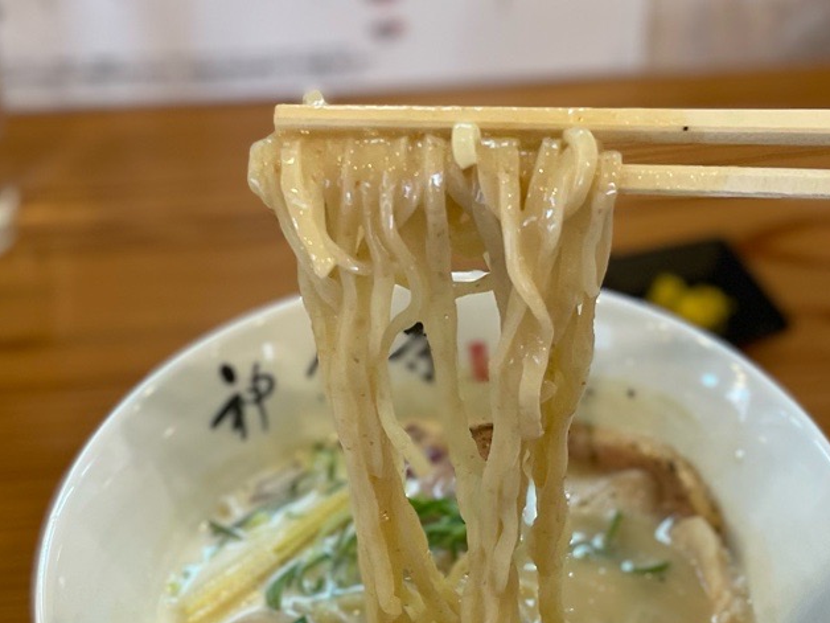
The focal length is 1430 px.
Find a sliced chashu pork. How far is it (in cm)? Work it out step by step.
Location: (660, 499)
Opposite edges: (480, 425), (744, 586)
Size in pixels = √((744 - 480)² + (586 - 425)²) = 309 px
Actual size ≈ 8.3 cm
Depth = focal length · actual size / size in pixels = 1430 · 8.3 / 309 = 38.4 cm
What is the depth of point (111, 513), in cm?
33.9
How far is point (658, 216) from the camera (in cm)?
50.9
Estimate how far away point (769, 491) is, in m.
0.354
